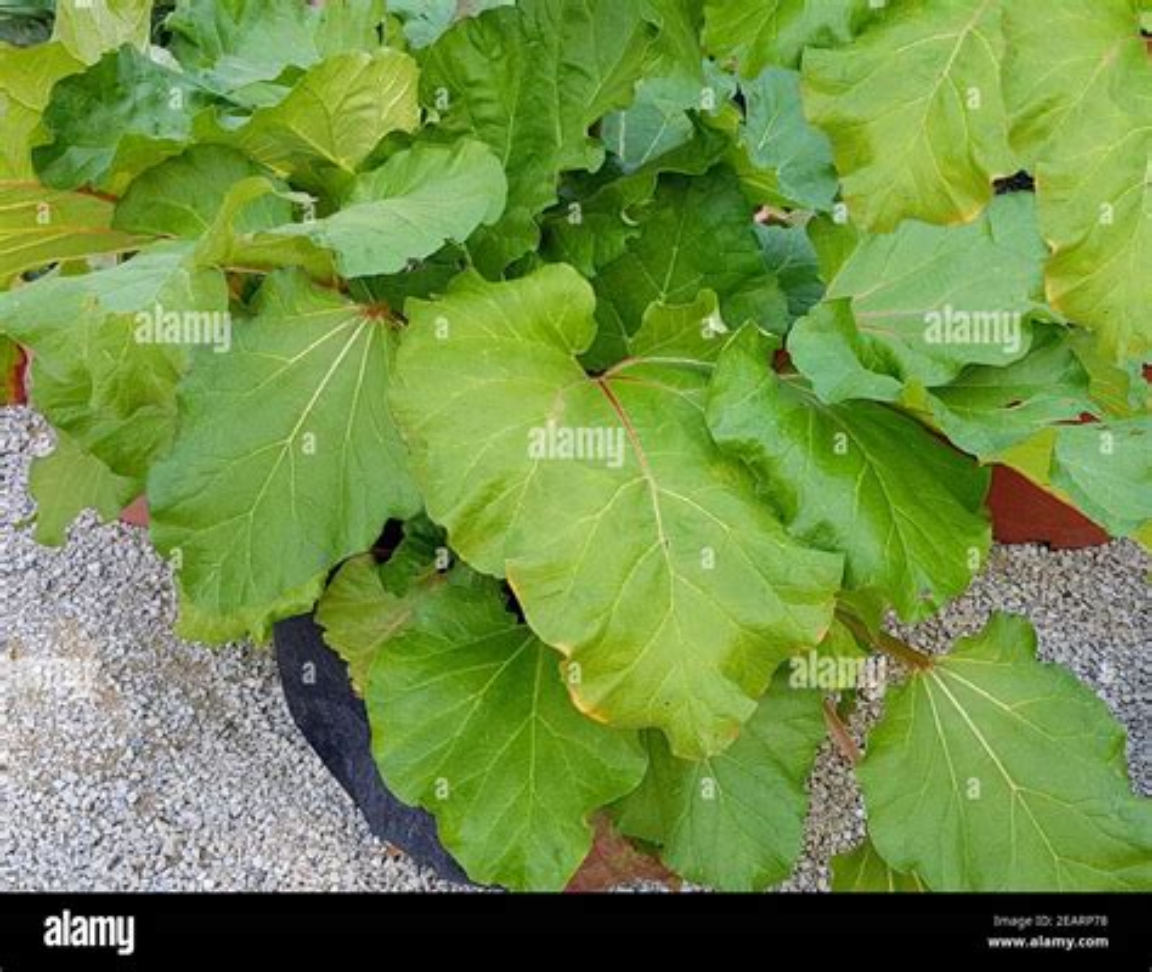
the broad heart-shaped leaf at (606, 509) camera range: 1.486m
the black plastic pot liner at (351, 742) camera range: 1.933m
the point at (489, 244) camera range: 1.621m
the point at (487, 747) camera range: 1.629m
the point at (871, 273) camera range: 1.685m
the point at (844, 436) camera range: 1.557m
